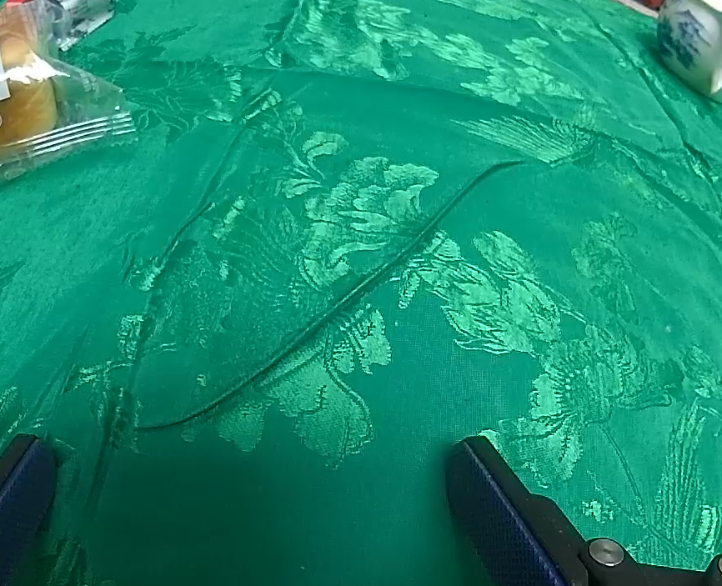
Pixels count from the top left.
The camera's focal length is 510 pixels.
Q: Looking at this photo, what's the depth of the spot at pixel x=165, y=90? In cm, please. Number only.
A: 20.0
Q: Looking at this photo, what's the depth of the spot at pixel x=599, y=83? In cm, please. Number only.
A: 27.5
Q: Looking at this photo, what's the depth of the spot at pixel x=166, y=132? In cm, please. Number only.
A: 17.9
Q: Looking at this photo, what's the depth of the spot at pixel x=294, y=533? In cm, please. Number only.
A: 10.3
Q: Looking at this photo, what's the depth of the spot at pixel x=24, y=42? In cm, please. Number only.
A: 13.4
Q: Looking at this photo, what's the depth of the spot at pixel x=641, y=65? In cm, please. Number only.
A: 32.3
